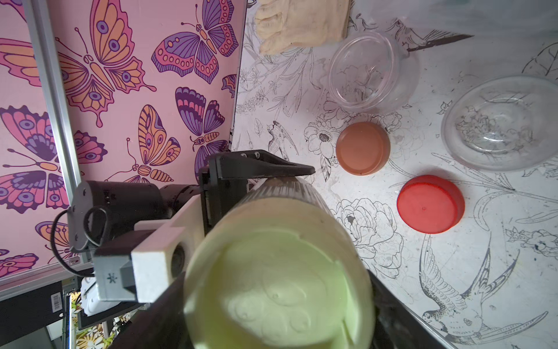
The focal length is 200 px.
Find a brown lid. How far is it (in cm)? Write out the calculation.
Position in the image: (362, 148)
Opposite edges: (363, 122), (363, 175)
Span in the image = 175 - 122 = 53 px
Real span ≈ 8.1 cm
Distance from the camera = focal length × real span / span in the image = 200 × 8.1 / 53 = 30.6 cm
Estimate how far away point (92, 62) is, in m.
0.42
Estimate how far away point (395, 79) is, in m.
0.21
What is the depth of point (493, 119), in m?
0.22
